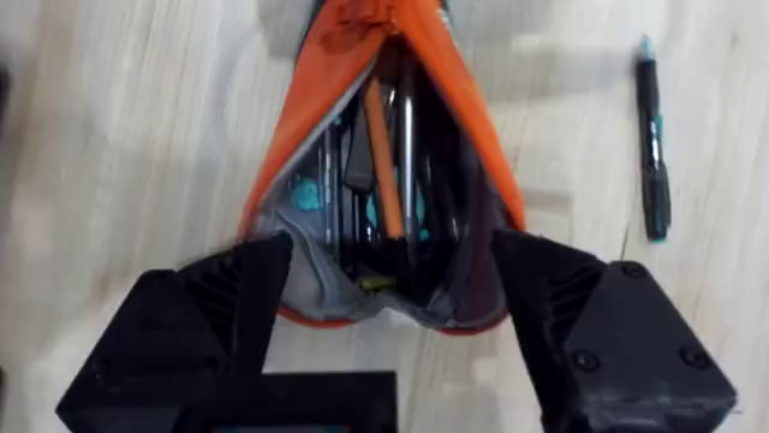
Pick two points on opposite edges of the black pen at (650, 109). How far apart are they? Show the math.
True size ≈ 14.3 cm
Edge pixels: (646, 37), (659, 239)
Size in the image = √((659 - 646)² + (239 - 37)²) = 202 px
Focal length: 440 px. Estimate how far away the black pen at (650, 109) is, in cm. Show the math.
Distance = focal length · true size / size in the image = 440 · 14.3 / 202 = 31.1 cm
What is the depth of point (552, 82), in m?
0.305
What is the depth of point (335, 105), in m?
0.214
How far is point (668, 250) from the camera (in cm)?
31.8
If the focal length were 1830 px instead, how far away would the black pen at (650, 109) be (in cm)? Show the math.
Distance = focal length · true size / size in the image = 1830 · 14.3 / 202 = 129.5 cm
